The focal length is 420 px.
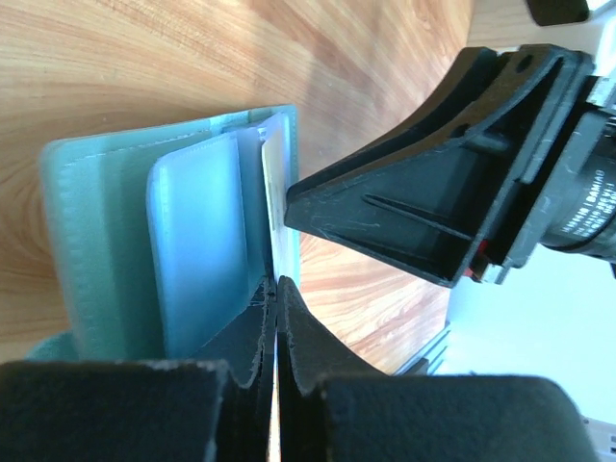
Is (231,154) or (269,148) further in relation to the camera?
(269,148)

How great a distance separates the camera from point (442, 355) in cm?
75.3

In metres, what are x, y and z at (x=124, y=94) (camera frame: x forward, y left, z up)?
(0.130, 0.059, 0.044)

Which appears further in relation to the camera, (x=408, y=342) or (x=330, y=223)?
(x=408, y=342)

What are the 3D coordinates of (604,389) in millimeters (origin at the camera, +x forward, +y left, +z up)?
(679, -467, -250)

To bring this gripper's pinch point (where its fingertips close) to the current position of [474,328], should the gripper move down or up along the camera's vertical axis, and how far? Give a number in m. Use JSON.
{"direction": "down", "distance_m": 0.159}

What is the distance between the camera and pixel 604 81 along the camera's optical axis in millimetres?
153

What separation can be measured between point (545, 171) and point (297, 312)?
0.124 meters

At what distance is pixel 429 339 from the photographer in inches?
25.50

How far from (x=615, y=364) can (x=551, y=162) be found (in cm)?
67.4

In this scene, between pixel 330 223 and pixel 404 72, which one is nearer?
pixel 330 223

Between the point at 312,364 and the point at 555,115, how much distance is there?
14.2cm

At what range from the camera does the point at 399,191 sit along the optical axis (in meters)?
0.181

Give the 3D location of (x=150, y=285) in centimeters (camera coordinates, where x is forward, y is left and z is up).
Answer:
(11.0, 4.3, -1.5)

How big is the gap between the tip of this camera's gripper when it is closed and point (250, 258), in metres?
0.016

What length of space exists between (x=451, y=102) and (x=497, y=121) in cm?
4.1

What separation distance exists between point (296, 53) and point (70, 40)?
12.3 centimetres

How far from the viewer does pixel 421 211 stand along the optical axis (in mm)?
184

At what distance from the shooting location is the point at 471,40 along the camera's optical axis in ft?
1.793

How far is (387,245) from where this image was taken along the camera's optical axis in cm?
19.1

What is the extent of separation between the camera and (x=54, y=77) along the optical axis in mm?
110

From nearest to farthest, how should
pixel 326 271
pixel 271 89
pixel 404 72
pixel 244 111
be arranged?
pixel 244 111, pixel 271 89, pixel 326 271, pixel 404 72

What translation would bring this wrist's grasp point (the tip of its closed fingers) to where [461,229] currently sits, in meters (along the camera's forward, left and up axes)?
(0.031, -0.076, 0.020)

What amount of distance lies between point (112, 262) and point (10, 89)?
52 mm

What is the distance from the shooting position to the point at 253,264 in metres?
0.140

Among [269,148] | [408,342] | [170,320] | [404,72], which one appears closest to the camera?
[170,320]

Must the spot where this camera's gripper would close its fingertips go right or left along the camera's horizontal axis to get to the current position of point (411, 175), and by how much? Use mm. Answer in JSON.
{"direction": "right", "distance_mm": 55}
